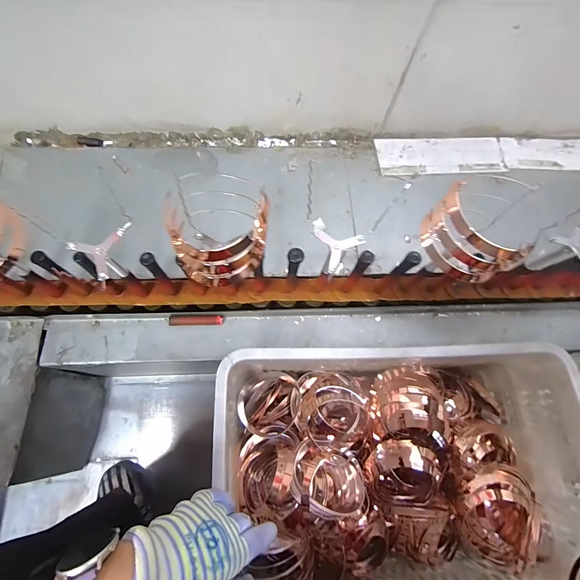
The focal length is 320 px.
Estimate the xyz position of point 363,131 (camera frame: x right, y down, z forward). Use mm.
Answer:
(168, -361, 745)

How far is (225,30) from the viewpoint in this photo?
0.558 metres

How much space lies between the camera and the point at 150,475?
64.9 centimetres

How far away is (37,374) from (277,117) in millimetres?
667

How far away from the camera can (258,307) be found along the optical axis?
2.037 feet

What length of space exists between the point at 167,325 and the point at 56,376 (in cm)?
22.6

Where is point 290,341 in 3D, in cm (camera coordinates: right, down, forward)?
(0.0, 9.3, 57.5)

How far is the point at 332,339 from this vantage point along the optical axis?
23.07 inches

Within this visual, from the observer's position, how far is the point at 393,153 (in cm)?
74.2

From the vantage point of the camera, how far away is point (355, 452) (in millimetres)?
523

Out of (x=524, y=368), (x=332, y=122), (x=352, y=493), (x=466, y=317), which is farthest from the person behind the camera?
(x=332, y=122)

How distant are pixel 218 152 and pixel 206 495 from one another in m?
0.647

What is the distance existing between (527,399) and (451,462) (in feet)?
0.572

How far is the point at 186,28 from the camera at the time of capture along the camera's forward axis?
56.1 centimetres

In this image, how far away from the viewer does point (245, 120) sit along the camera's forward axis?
2.299 feet

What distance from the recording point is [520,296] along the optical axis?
0.629m

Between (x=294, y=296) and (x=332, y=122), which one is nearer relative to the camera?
(x=294, y=296)

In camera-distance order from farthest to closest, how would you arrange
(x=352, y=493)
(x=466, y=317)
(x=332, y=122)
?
(x=332, y=122) → (x=466, y=317) → (x=352, y=493)

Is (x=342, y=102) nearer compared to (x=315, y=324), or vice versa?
(x=315, y=324)

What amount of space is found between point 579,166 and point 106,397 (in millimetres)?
1189

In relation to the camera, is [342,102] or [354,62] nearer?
[354,62]

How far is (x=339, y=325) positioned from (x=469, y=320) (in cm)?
25.1

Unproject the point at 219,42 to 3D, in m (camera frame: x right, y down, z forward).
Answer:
(-0.126, -0.443, 0.576)
